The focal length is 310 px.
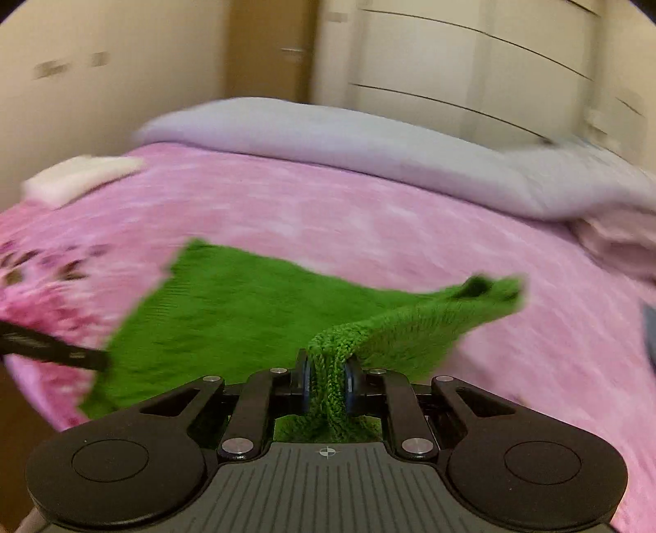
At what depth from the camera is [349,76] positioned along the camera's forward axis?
1.604 meters

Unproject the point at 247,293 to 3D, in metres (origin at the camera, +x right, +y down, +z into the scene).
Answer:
(-0.097, 0.016, 0.363)

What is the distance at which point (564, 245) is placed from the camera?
0.688 metres

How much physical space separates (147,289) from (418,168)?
2.359 ft

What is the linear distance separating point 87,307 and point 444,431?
1.438 ft

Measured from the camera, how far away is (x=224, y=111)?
3.076 feet

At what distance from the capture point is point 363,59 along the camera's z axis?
5.037 feet

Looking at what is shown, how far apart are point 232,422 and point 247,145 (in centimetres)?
96.9

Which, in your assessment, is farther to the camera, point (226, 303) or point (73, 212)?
point (73, 212)

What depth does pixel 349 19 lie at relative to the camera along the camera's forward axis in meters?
1.397

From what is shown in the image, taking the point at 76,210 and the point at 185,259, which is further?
the point at 76,210

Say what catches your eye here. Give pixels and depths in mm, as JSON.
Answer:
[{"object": "sweater", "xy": [230, 312], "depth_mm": 340}, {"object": "pale folded cloth", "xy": [77, 178], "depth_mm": 569}]

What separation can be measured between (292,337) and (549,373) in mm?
349

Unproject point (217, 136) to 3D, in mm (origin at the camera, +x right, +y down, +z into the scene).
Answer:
(-364, -478, 888)

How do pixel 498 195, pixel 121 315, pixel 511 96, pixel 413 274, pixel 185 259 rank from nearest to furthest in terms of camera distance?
pixel 121 315, pixel 185 259, pixel 413 274, pixel 498 195, pixel 511 96

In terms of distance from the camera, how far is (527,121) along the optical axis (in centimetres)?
148.5

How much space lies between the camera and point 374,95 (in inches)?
64.66

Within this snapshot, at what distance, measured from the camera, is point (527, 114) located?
4.781 ft
